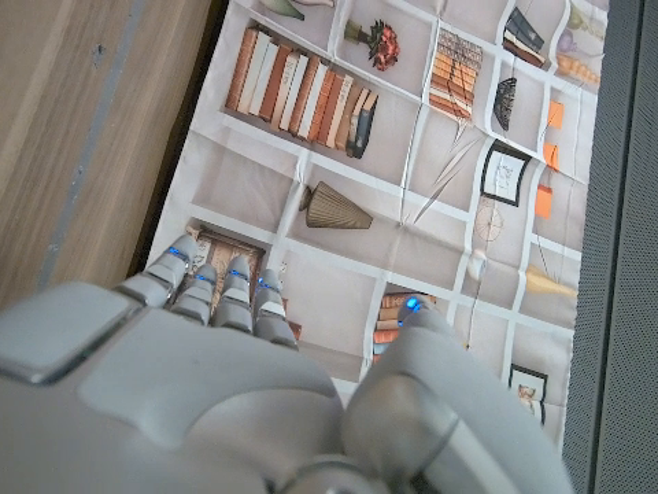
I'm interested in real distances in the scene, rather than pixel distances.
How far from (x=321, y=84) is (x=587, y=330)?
53.19 inches

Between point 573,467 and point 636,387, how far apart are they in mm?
338

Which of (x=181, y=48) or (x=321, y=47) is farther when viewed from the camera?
(x=321, y=47)

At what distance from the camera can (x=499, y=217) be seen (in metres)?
0.661

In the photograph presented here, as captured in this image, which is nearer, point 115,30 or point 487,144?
point 115,30

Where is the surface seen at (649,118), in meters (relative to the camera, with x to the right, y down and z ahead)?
(1.214, -0.453, 1.346)

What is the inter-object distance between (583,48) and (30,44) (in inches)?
40.44

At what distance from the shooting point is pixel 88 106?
0.725 feet

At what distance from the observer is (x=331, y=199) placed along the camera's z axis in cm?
53.5

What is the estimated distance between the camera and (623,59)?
1505 millimetres

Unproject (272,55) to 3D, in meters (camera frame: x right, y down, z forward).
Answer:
(-0.099, -0.297, 0.510)

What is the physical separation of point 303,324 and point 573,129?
0.726 meters

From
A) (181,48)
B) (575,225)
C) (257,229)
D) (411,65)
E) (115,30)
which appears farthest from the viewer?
(575,225)

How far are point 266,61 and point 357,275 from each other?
37.1cm

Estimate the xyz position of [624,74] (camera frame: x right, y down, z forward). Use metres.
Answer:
(1.239, -0.674, 1.480)

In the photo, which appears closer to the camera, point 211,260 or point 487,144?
point 211,260

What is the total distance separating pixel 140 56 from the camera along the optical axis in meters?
0.287

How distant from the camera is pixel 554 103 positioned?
0.744 meters

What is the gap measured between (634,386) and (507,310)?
862mm

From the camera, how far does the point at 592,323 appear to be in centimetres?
127.5

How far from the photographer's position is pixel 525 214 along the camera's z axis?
0.685 meters

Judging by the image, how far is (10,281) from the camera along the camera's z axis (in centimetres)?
18.2

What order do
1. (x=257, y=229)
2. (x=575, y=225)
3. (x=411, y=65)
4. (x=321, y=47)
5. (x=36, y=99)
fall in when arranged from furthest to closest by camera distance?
(x=575, y=225) > (x=411, y=65) > (x=321, y=47) > (x=257, y=229) > (x=36, y=99)
